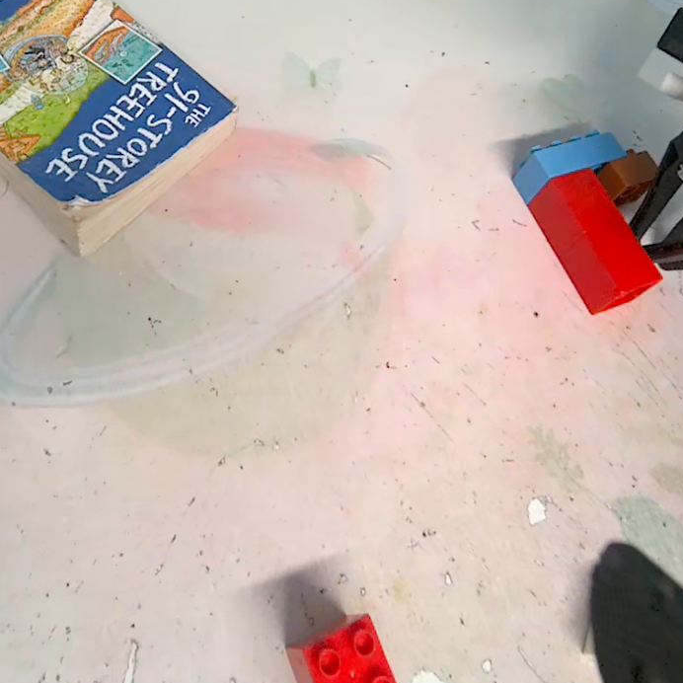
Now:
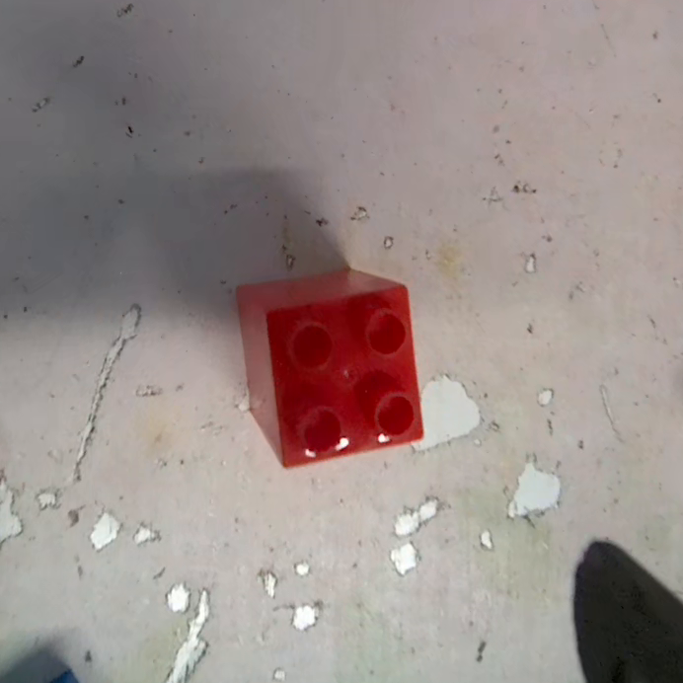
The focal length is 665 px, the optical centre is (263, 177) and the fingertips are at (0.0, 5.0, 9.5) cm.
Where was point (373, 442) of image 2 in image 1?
out of view
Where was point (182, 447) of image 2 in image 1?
out of view
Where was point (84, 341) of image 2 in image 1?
out of view
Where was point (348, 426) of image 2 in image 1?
out of view
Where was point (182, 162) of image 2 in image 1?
[238, 578]
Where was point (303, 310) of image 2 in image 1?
[321, 645]
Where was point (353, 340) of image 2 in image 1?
[350, 652]
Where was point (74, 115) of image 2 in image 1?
[177, 570]
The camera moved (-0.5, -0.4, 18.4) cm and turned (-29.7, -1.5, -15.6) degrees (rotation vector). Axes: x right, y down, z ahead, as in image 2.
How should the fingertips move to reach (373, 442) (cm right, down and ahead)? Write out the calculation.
In image 1: out of view, so can't triangulate
Depth by eye ~ 13.9 cm
Right of the camera ~ 2.3 cm
Down from the camera ~ 5.2 cm
From the fingertips = (right, down, depth) - fingertips = (2.3, 5.2, 13.9) - (0.0, 5.0, 9.5) = (2.3, 0.2, 4.4) cm
Between the fingers? no
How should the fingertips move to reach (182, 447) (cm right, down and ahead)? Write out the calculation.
In image 1: out of view, so can't triangulate
Depth by eye ~ 16.8 cm
Right of the camera ~ -2.0 cm
Down from the camera ~ 6.4 cm
From the fingertips = (right, down, depth) - fingertips = (-2.0, 6.4, 16.8) - (0.0, 5.0, 9.5) = (-2.0, 1.4, 7.3) cm
Between the fingers? no
